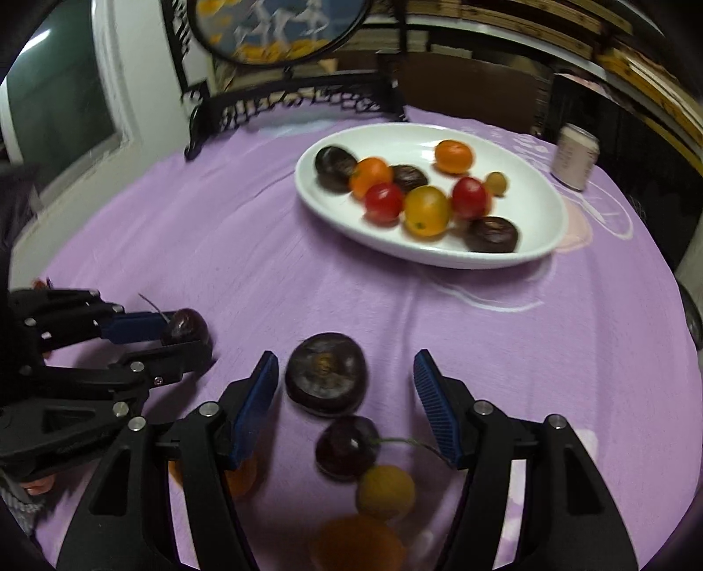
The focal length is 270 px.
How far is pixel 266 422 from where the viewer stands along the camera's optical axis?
12.2cm

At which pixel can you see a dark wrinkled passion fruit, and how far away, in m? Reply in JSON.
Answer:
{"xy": [325, 372], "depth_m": 0.118}

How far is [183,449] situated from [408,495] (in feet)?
0.279

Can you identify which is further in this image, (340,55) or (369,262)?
(340,55)

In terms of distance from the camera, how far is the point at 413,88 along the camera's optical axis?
0.839m

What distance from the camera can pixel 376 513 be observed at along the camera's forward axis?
3.11 inches

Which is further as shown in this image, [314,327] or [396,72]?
[396,72]

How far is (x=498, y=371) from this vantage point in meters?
0.131

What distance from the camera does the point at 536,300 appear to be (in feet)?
0.521

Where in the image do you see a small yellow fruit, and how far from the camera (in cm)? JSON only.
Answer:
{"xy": [385, 492], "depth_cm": 8.3}

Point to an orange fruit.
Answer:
[357,547]

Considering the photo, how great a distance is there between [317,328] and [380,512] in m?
0.107

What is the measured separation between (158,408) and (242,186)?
241 mm

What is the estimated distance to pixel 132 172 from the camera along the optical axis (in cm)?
87.0

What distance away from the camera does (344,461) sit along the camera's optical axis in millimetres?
90

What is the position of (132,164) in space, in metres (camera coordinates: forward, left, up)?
(0.857, 0.996, 0.568)

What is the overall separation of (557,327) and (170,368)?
0.232 m

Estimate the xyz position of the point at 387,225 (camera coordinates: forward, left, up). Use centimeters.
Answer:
(20.4, -3.1, 4.8)

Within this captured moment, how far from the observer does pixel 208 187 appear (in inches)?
11.14

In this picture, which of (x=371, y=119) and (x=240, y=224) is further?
(x=371, y=119)
